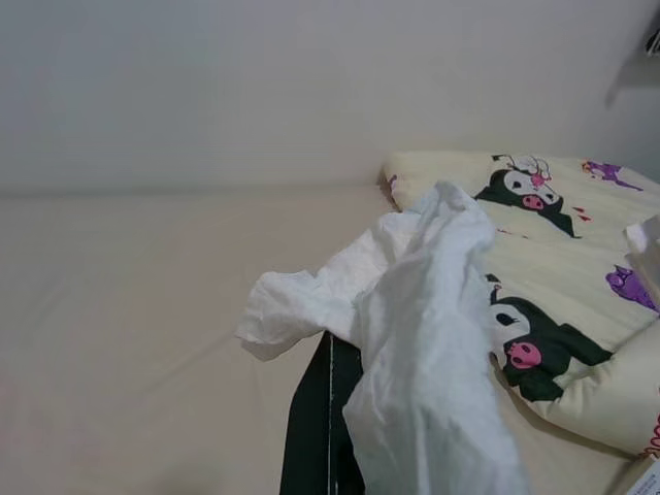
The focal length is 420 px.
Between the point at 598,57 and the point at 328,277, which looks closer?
the point at 328,277

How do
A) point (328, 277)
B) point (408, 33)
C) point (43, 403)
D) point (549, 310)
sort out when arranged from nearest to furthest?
1. point (328, 277)
2. point (43, 403)
3. point (549, 310)
4. point (408, 33)

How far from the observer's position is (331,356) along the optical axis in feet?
0.29

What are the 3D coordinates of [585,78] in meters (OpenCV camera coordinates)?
(0.575, -0.382, 0.957)

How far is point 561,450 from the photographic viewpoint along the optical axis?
1.678 feet

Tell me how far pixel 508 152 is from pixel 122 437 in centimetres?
97.0

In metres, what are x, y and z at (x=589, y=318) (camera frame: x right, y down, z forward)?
(0.386, 0.107, 0.632)

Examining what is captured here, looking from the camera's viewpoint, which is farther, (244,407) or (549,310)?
(549,310)

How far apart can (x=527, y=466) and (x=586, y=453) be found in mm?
84

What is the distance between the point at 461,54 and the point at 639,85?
50.4 cm

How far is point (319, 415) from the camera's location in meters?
0.08

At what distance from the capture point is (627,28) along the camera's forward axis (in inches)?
35.88

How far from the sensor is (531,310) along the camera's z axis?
24.16 inches

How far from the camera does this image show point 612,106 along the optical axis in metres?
1.03

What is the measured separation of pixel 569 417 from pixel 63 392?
0.59m

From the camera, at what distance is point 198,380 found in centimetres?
52.5

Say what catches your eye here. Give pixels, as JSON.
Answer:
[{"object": "crumpled white tissue", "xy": [413, 299]}]

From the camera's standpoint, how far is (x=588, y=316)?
0.64 m
